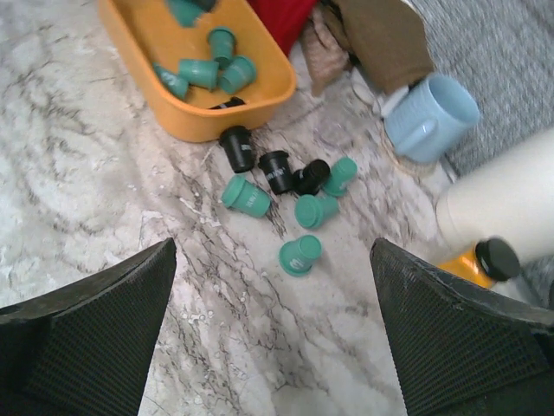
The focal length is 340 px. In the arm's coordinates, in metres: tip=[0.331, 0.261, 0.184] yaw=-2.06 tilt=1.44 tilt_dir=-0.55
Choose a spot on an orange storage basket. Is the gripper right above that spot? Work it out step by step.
Orange storage basket: at (143, 29)
Spot straight below the gripper: (190, 330)
Error right in the picture ≈ -0.106 m
Error up in the picture ≈ 0.338 m
Picture right, in the arm's axes = (cos(yaw), sin(yaw)) = (cos(-2.06), sin(-2.06)) = (-0.470, -0.883)
Picture up, in the arm's axes = (-sin(yaw), cos(yaw)) = (0.883, -0.470)
Move = error right × picture right + error up × picture up = -0.106 × (-0.470, -0.883) + 0.338 × (0.883, -0.470) = (0.348, -0.065) m
Goal = tip + move = (0.331, 0.261) + (0.348, -0.065) = (0.679, 0.196) m
Length of the move = √(0.348² + (-0.065)²) = 0.354 m
Lined up (within 0.02 m)? 0.354 ≥ 0.02, so no
